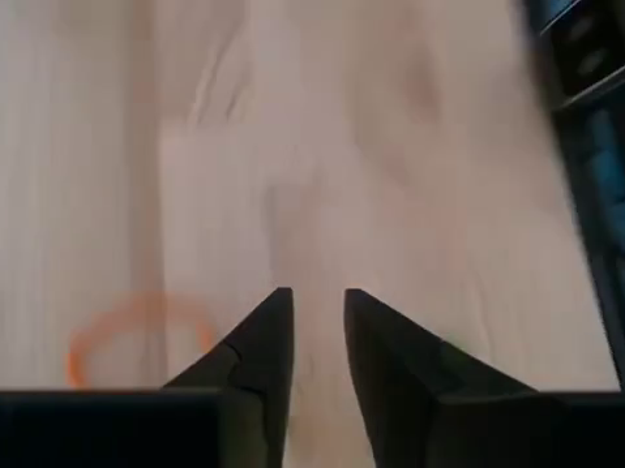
depth reading for the spot at pixel <72, 359> (mm) ... 163
measured distance the spot at pixel <307, 104> to the spot at pixel <212, 76> (mm) ... 49
d(the spot at pixel <225, 321>, the spot at pixel <168, 94>) (mm) ... 112
the spot at pixel <304, 22> / the spot at pixel <72, 359> distance (mm) ... 195
camera range to the spot at pixel <307, 104> (mm) ... 209
the spot at pixel <225, 321>-to-spot at pixel <381, 179> depth gap (mm) ... 28
